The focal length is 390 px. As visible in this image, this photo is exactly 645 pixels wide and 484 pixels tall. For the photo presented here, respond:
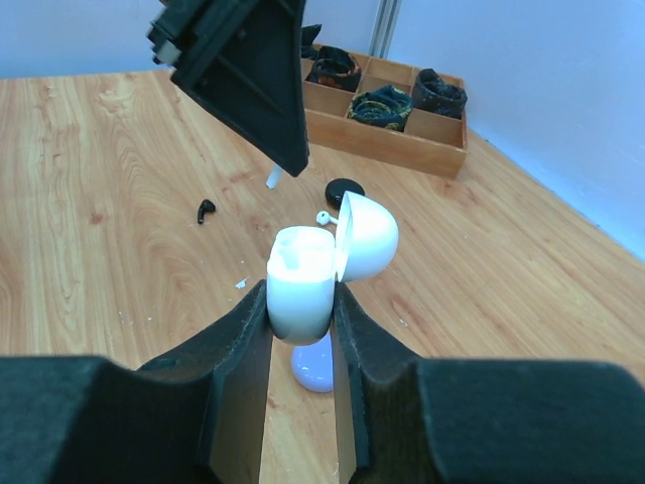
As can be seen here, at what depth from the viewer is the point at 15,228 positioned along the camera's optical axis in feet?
1.259

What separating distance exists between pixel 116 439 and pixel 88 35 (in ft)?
2.445

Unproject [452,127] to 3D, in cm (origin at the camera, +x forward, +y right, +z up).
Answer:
(59.5, 20.2, 17.0)

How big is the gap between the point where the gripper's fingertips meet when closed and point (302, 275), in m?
0.041

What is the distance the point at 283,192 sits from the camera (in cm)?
48.6

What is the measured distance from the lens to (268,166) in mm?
517

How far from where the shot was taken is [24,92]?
55.4 cm

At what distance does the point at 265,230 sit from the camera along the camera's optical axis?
43.4 cm

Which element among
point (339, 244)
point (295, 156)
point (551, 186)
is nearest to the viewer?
point (339, 244)

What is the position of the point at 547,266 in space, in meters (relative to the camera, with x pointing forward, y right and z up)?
(0.463, 0.272, -0.033)

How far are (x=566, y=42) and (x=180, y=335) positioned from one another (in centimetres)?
62.0

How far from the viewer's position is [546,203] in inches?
22.00

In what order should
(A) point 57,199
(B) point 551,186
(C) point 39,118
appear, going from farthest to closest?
(B) point 551,186 → (C) point 39,118 → (A) point 57,199

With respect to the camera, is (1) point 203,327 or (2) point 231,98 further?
(1) point 203,327

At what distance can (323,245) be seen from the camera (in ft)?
0.395

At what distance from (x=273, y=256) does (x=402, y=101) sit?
1.690ft

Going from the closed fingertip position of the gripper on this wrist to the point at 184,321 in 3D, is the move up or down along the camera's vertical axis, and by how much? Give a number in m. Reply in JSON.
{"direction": "down", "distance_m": 0.052}

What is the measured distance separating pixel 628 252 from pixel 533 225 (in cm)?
12.6

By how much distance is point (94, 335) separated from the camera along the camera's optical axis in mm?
320

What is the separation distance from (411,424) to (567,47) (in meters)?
0.670

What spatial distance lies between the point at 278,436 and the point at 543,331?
284 mm

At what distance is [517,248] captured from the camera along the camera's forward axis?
478mm

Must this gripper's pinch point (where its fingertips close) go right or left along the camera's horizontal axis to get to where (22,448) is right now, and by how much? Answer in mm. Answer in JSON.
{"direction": "left", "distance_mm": 16}

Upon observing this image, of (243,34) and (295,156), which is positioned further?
(295,156)

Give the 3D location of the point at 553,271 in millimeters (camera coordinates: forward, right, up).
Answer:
(459, 277, -38)

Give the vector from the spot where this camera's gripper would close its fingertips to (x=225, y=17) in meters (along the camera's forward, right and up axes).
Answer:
(0.027, -0.036, 0.120)

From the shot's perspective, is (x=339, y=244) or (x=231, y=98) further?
(x=231, y=98)
